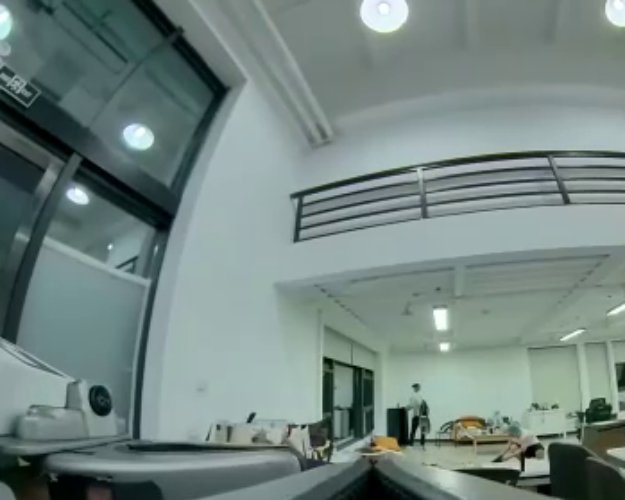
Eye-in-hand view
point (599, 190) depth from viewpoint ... 205.7 cm
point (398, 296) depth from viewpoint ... 385.7 cm
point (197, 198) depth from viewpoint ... 243.5 cm
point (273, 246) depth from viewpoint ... 327.1 cm
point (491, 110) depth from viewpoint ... 333.1 cm
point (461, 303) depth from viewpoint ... 384.0 cm
